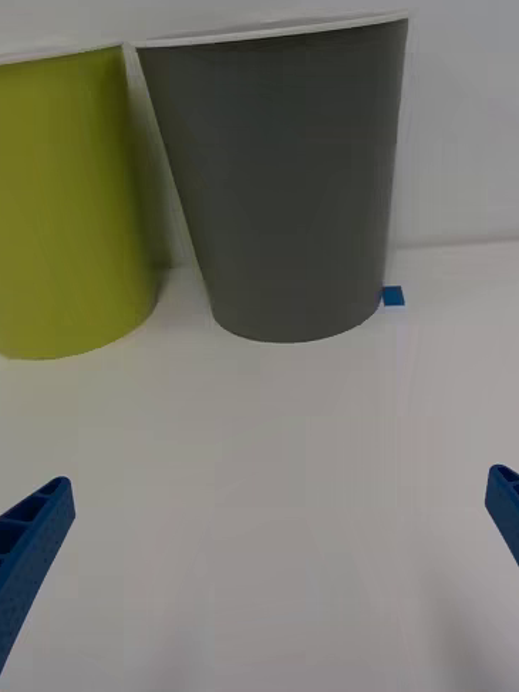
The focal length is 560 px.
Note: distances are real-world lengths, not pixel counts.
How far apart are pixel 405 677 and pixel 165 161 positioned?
0.478 meters

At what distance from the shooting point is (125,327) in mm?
497

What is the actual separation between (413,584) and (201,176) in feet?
0.943

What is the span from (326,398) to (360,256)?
11.8 cm

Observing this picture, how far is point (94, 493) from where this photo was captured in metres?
0.337

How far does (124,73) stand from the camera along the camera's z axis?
43.4cm

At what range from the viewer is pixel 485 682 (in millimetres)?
222

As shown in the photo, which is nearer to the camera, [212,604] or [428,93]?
[212,604]

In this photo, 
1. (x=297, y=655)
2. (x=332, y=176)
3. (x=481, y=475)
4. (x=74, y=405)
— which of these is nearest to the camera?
(x=297, y=655)

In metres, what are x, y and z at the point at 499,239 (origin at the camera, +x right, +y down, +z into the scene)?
(0.257, -0.114, 0.585)

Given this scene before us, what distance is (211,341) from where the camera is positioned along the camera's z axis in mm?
473

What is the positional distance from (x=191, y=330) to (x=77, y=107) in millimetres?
198

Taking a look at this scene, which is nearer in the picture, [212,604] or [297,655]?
[297,655]

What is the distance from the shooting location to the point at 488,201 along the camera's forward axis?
22.20 inches

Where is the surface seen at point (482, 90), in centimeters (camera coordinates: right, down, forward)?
(20.9, -24.0, 50.6)

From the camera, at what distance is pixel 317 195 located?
0.384 m

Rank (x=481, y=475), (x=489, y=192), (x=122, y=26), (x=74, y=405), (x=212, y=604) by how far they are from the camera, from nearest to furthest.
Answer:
1. (x=212, y=604)
2. (x=481, y=475)
3. (x=74, y=405)
4. (x=122, y=26)
5. (x=489, y=192)

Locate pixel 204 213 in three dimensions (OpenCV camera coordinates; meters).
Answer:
(-0.041, -0.098, 0.414)

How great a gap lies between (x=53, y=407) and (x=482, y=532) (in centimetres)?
30.3

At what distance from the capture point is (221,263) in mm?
436

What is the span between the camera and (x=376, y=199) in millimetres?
416

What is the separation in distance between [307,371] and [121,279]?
179mm

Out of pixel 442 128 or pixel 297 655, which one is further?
pixel 442 128
